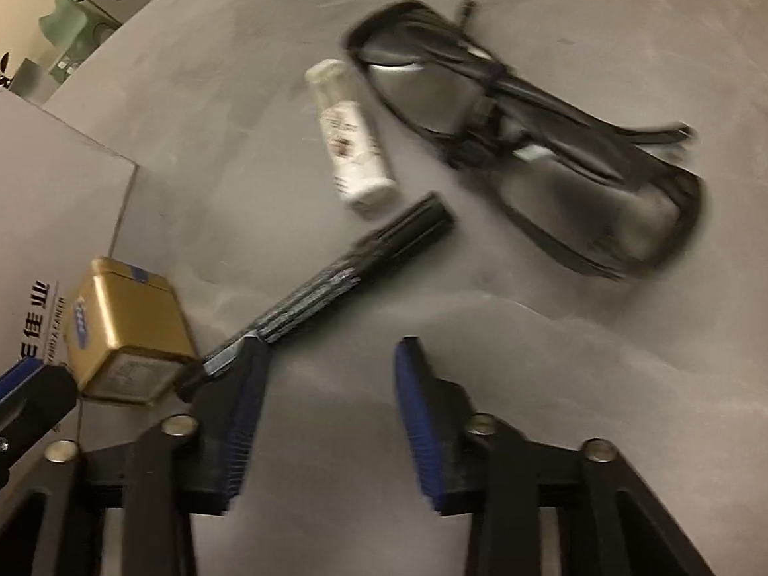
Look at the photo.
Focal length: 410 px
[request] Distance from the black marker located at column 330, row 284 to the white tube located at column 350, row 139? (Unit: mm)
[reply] Around 56 mm.
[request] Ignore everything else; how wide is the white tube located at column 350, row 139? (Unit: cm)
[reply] Around 2.0 cm.
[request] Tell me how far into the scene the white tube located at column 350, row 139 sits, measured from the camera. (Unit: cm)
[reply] Around 15.2 cm.
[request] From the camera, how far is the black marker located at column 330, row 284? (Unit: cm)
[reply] Around 13.7 cm.
